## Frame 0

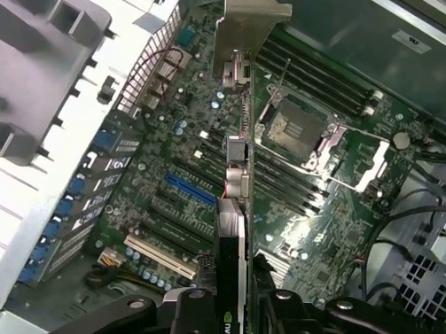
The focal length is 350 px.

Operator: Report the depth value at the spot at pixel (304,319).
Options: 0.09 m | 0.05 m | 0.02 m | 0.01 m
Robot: 0.09 m
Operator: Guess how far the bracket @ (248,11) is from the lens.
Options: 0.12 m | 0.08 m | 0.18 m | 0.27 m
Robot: 0.12 m
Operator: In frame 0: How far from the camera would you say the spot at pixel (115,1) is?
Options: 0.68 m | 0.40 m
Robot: 0.40 m
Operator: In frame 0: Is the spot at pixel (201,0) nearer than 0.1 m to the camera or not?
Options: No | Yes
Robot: No
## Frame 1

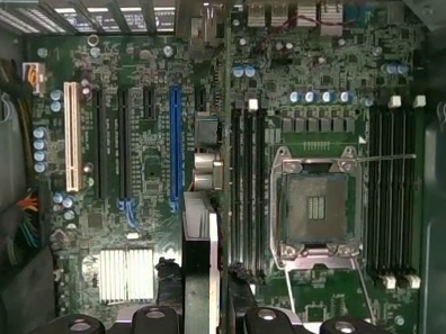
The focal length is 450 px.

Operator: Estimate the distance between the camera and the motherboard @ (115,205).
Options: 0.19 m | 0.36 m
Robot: 0.36 m
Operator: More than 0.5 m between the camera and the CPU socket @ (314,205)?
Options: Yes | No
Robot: No
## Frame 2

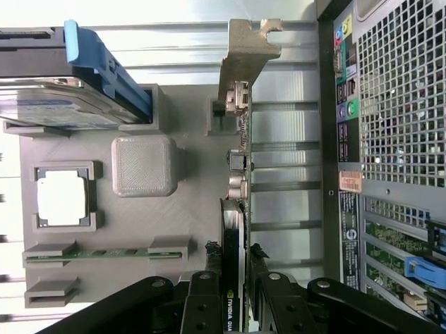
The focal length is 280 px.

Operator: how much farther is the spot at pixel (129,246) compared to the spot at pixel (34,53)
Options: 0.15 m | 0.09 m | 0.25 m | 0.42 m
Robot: 0.15 m
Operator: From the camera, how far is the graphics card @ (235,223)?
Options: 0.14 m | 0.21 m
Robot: 0.14 m
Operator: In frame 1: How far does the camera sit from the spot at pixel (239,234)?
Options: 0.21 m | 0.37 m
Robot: 0.37 m
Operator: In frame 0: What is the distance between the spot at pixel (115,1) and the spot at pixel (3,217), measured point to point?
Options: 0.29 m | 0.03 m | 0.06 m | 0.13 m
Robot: 0.29 m
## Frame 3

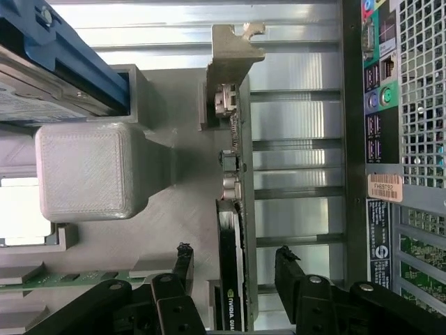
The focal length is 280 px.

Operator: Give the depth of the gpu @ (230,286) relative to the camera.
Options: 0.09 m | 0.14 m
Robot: 0.14 m
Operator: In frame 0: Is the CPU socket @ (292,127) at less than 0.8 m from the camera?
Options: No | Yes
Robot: Yes
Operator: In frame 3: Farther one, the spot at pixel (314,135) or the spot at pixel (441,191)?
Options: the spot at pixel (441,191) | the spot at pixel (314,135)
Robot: the spot at pixel (314,135)
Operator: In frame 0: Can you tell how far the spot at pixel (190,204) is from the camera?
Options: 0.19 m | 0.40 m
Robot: 0.40 m
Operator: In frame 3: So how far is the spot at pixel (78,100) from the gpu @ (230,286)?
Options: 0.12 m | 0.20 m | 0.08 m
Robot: 0.12 m
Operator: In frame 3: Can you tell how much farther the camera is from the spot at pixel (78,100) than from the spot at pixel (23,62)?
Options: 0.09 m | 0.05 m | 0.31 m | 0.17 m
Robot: 0.05 m
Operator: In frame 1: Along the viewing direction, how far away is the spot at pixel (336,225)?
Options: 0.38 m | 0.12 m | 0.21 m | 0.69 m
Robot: 0.38 m
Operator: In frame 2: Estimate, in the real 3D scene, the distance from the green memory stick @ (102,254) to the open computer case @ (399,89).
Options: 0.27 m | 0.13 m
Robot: 0.27 m
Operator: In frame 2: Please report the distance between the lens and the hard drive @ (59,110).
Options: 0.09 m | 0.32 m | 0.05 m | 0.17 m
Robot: 0.17 m
